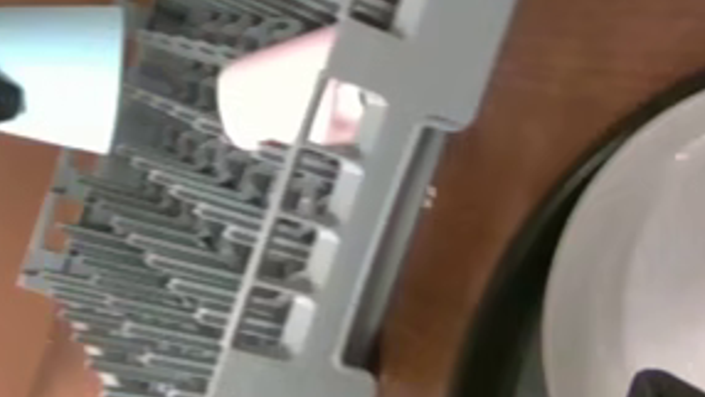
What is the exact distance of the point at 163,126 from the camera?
75.9cm

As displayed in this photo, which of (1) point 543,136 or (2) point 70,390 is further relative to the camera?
(2) point 70,390

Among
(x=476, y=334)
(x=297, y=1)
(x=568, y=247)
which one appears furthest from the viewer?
(x=297, y=1)

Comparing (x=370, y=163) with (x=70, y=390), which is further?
(x=70, y=390)

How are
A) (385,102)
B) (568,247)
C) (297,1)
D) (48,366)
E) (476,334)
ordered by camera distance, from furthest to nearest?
(48,366)
(297,1)
(385,102)
(476,334)
(568,247)

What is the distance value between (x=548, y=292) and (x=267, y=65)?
0.689 ft

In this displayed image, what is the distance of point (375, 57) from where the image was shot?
17.24 inches

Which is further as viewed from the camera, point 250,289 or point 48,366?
point 48,366

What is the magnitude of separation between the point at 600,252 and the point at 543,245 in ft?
0.106

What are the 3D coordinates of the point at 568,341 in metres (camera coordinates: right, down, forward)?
(0.090, 0.060, 0.367)

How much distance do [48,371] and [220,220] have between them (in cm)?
53.2

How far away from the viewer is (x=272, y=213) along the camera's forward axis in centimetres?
43.3

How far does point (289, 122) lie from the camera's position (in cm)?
47.0

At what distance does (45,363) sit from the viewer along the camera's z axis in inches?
39.85

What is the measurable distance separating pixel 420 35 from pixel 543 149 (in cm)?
8.9

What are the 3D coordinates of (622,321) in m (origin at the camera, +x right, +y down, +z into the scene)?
(0.112, 0.051, 0.366)

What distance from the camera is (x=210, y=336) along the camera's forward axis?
62.4 cm

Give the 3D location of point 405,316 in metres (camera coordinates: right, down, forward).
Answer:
(0.028, 0.068, 0.486)

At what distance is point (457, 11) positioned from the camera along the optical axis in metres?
0.454

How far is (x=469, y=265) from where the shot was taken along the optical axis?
0.454 m

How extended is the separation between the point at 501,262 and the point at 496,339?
0.120 feet

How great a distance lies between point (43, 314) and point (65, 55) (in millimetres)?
704

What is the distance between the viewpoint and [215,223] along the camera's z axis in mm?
649
